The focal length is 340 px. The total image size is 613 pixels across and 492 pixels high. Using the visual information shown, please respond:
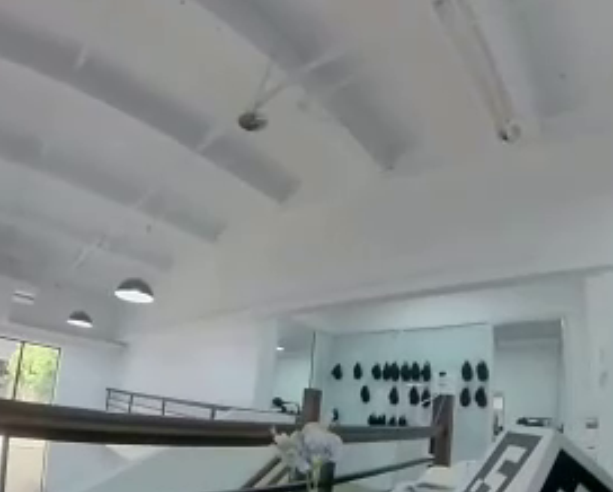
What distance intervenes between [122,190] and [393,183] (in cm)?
337.3

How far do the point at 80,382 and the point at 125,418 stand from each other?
7.02m

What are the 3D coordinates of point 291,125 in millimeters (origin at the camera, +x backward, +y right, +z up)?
(-3474, -126, 1202)

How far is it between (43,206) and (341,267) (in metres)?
4.41

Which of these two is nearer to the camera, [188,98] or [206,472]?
[206,472]

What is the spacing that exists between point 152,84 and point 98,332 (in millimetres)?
5449

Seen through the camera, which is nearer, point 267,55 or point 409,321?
point 267,55

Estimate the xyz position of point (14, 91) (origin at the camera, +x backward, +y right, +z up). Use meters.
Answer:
(-2.768, -2.827, 1.804)

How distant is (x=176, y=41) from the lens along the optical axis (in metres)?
2.68

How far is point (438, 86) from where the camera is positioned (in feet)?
9.46

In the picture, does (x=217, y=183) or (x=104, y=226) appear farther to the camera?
(x=104, y=226)

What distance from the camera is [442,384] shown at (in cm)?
324.9

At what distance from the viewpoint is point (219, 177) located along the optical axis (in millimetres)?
4241

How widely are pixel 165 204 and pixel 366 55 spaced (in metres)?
3.26

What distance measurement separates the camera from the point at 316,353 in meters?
5.46

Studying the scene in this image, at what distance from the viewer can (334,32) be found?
257.3 centimetres

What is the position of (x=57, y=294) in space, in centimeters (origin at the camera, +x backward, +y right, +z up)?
(-578.8, -501.4, -73.5)

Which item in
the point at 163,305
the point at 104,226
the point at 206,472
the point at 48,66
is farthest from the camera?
the point at 163,305

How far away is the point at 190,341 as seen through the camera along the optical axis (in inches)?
204.19

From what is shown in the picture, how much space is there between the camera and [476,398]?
12.995ft

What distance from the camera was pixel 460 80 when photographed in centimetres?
277.4

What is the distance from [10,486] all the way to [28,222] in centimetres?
579.4

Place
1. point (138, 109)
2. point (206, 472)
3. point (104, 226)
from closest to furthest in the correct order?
1. point (206, 472)
2. point (138, 109)
3. point (104, 226)
